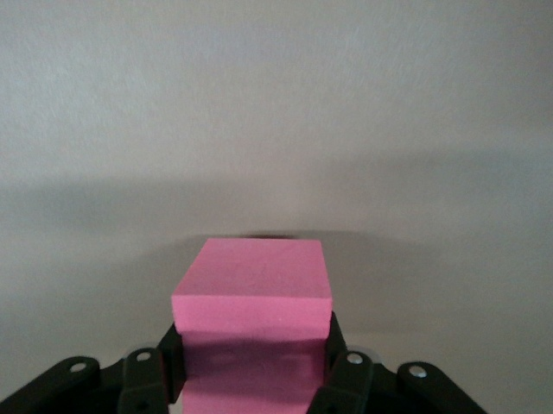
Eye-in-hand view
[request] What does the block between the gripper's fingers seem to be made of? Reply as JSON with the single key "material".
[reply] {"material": "foam"}
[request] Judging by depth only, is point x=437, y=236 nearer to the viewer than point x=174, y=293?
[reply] No.
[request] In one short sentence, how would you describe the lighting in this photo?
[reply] The lighting is dim and soft, with blurry shadows across the pale grey surface.
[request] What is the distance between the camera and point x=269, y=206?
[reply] 20.3 centimetres from the camera.
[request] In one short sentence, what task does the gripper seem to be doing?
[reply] It seems to be grasping or holding a pink block.
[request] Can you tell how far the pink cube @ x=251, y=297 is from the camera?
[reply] 12.3 centimetres or so.
